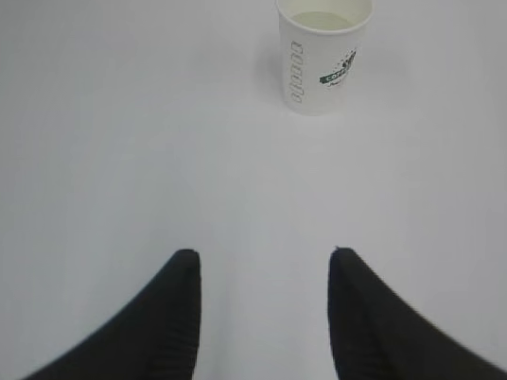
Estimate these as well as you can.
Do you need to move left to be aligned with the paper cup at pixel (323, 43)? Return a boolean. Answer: false
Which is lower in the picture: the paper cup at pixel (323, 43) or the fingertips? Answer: the fingertips
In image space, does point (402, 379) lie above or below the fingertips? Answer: below
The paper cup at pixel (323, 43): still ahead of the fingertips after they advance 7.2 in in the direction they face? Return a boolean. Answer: true
